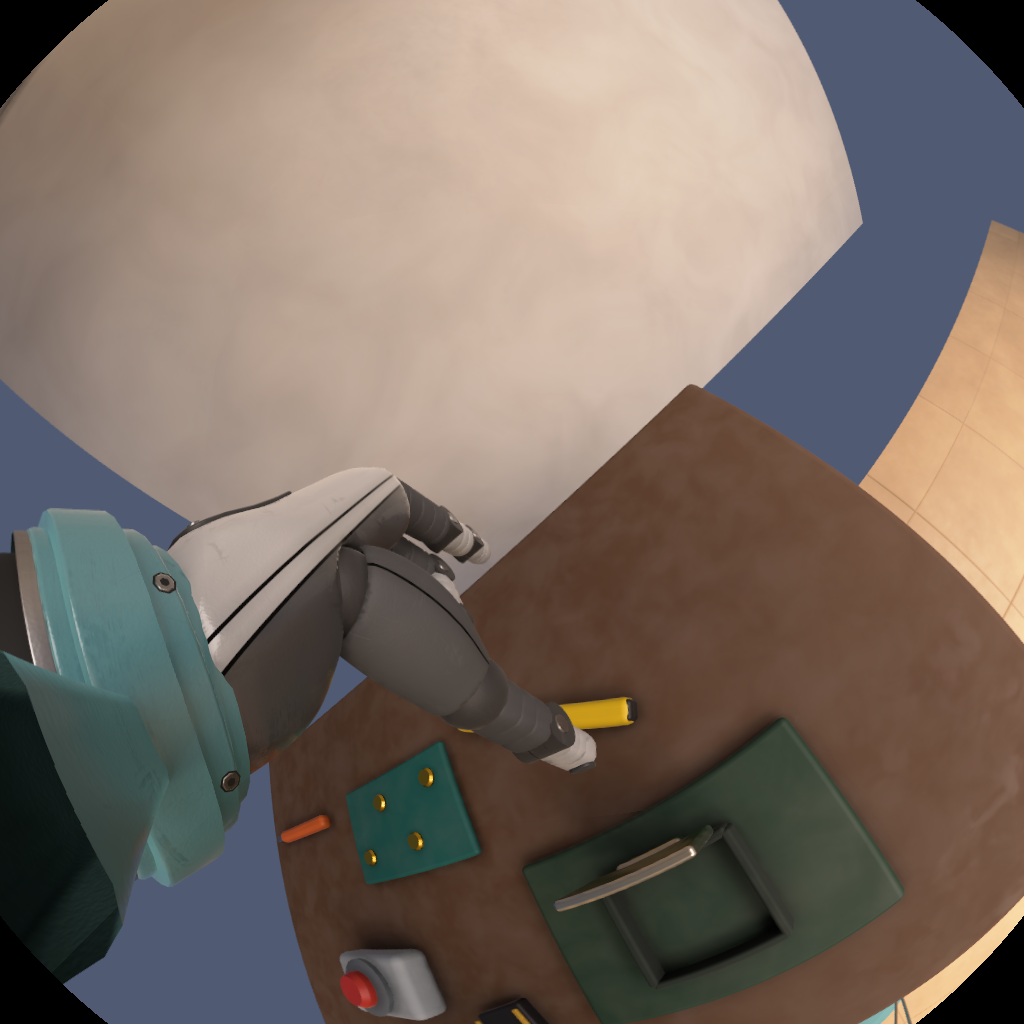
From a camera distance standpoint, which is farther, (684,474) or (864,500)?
(684,474)

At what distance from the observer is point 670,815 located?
0.197 meters

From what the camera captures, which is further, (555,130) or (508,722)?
(555,130)

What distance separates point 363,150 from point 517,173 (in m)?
0.401

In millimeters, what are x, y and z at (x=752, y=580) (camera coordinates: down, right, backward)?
(53, 187, -263)

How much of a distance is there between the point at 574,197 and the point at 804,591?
3.683ft

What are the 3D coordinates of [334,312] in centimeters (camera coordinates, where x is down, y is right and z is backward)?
(-50.4, -44.8, -83.5)

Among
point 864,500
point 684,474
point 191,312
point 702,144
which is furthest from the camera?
point 702,144

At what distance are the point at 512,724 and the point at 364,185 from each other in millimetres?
1078

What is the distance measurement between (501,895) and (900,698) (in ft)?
1.161

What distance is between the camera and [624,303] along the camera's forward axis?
3.592 feet

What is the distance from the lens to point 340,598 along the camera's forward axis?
7.2 centimetres

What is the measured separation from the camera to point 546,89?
0.613m

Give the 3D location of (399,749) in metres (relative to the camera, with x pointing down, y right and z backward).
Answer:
(0.279, -0.132, -0.391)

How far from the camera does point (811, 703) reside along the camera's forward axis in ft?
0.624

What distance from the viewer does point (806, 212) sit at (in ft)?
3.400

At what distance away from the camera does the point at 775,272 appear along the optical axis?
1.187m

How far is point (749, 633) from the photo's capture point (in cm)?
24.6

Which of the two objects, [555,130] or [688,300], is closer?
[555,130]

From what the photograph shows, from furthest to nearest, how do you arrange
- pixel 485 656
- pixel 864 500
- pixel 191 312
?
pixel 191 312 → pixel 864 500 → pixel 485 656

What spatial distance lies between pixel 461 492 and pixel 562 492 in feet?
1.285

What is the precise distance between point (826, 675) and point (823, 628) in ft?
0.113

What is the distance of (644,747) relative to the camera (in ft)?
0.819
